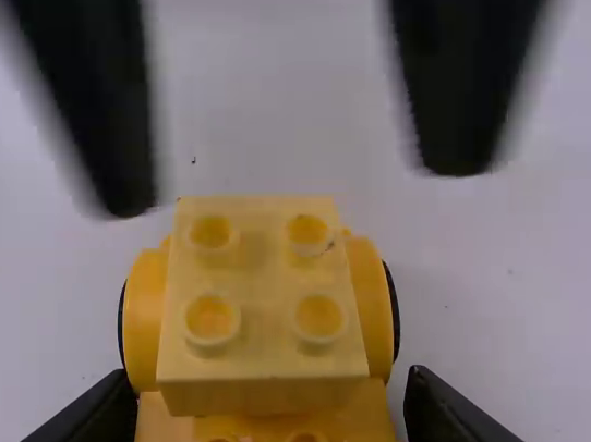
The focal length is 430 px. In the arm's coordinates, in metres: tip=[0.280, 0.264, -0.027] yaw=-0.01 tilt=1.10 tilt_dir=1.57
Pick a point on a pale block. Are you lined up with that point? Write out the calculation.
Pale block: pixel (263, 334)
Going straight down, the gripper lands at: (268, 392)
Gap right in the image ~ 0.000 m
Gap up in the image ~ 0.001 m
Image right, in the arm's axes = (cos(yaw), sin(yaw)) = (cos(-0.01), sin(-0.01)) = (1.000, -0.010)
Image up, in the arm's axes = (-sin(yaw), cos(yaw)) = (0.010, 1.000)
Move = gap right * image right + gap up * image up = 0.000 * (1.000, -0.010) + 0.001 * (0.010, 1.000) = (0.000, 0.001) m
New position = tip + move = (0.280, 0.264) + (0.000, 0.001) = (0.280, 0.265) m
Distance to move = sqrt(0.000**2 + 0.001**2) = 0.001 m
Lined up (within 0.02 m)? 0.001 < 0.02, so yes
